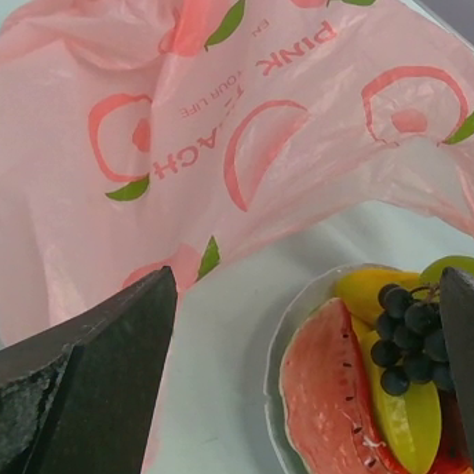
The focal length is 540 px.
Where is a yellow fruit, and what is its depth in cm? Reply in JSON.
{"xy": [409, 418], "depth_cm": 35.0}
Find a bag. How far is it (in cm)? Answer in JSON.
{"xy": [177, 110], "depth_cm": 40.4}
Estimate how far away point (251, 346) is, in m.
0.432
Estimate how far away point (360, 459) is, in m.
0.351
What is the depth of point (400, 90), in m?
0.347
